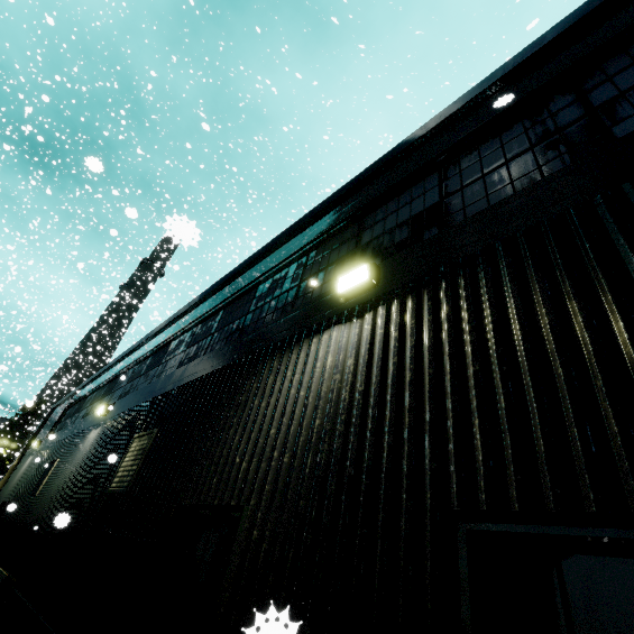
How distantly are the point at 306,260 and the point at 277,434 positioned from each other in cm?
315

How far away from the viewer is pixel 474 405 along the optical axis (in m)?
2.29

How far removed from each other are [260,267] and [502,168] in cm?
458

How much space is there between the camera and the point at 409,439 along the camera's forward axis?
250cm

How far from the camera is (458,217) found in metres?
3.68

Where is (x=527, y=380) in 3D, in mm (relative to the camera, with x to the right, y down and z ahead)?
(1234, 371, 2136)

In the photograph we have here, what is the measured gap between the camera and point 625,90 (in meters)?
3.00

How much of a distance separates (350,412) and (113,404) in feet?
29.2

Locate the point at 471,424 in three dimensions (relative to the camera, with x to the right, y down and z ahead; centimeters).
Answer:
(95, 66, 224)

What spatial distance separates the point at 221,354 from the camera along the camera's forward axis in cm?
596

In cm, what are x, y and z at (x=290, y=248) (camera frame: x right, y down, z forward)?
(-48, -124, 643)

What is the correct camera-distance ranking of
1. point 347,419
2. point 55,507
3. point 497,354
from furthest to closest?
point 55,507
point 347,419
point 497,354

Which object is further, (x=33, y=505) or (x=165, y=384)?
(x=33, y=505)

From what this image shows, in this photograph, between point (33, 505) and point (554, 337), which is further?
point (33, 505)

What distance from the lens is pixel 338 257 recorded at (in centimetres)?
516

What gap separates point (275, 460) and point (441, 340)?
189cm

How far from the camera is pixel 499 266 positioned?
2749 millimetres

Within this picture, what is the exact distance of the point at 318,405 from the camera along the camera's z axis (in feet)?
11.2

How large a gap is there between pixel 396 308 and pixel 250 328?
10.8 ft

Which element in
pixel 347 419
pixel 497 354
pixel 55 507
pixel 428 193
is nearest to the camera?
pixel 497 354

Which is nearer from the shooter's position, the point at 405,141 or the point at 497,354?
the point at 497,354

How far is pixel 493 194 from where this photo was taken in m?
3.49

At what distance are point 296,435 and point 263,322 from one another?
8.96ft
